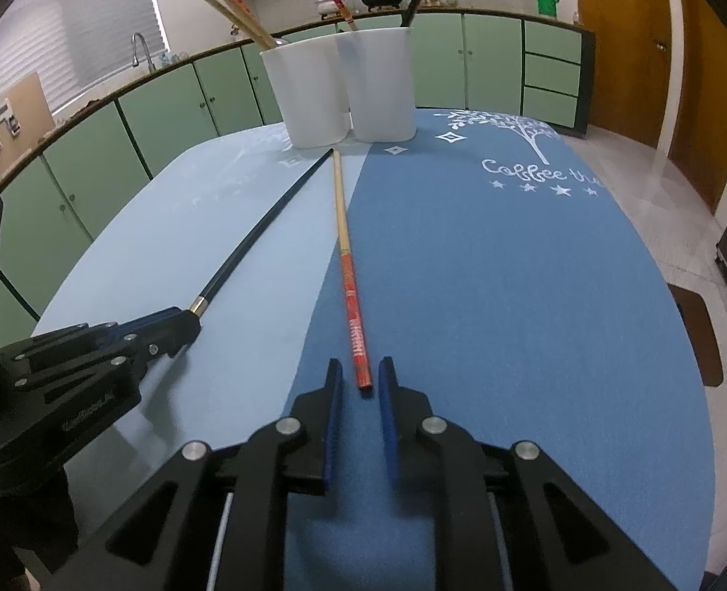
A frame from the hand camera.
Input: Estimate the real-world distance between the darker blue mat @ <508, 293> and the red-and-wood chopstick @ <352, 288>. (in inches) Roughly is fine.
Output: About 3in apart.
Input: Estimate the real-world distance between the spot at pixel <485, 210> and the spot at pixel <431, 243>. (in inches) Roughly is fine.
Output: About 2in apart.
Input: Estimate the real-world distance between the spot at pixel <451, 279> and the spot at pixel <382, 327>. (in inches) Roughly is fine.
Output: About 2in apart.
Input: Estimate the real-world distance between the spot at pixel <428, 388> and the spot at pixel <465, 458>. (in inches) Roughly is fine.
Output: About 2in apart.
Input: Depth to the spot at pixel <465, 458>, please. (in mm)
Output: 64mm or so.
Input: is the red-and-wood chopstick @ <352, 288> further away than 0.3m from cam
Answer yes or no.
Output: No
